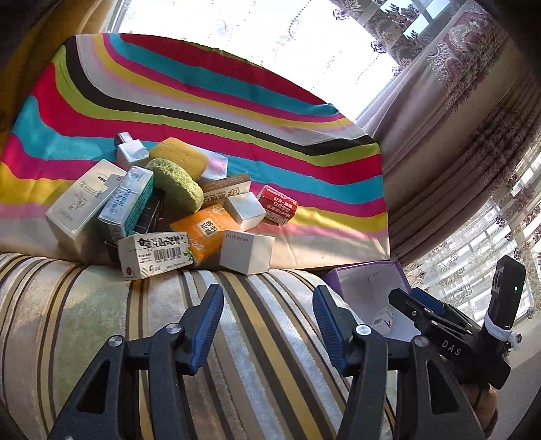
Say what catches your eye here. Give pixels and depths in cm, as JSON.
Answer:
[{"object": "red box", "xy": [277, 205], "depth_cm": 28.9}, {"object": "white box", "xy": [246, 251], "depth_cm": 20.2}]

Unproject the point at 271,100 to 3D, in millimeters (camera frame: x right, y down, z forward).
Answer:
(15, -443, 587)

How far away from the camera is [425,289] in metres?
0.906

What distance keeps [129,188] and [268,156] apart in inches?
13.39

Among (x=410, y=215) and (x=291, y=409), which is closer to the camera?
(x=291, y=409)

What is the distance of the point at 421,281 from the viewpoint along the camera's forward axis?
0.946 metres

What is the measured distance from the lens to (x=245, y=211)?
0.841ft

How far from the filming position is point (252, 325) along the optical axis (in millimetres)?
139

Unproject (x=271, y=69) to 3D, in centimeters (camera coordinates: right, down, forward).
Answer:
(1.5, -55.7, 54.3)

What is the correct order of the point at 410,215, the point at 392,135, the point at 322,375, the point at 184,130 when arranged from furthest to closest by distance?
the point at 410,215, the point at 392,135, the point at 184,130, the point at 322,375

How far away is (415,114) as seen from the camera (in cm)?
42.3

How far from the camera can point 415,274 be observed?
1.004 m

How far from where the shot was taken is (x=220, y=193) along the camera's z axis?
25.2 centimetres

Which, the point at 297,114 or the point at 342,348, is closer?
the point at 342,348

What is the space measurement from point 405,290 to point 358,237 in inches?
8.61

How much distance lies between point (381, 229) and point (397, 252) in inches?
24.87

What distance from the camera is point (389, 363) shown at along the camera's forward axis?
61 millimetres

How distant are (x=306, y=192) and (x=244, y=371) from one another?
37.7 centimetres
